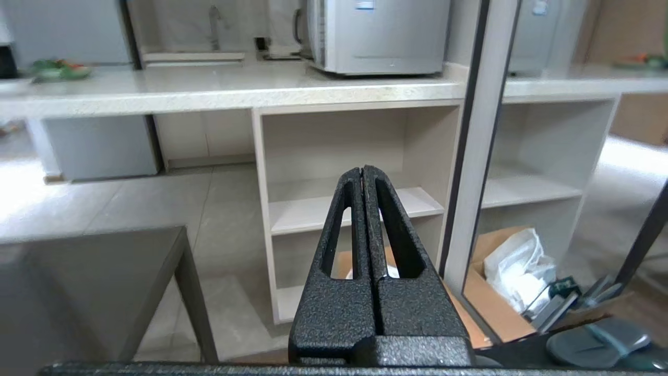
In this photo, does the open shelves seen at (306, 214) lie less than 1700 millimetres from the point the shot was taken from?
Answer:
Yep.
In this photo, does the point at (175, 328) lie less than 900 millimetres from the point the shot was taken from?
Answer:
Nope.
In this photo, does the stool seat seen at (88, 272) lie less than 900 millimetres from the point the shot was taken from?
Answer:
Yep.
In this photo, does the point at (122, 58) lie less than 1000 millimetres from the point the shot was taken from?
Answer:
Nope.
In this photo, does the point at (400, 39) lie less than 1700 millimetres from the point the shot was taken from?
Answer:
Yep.
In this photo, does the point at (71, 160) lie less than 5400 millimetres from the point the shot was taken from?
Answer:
Yep.
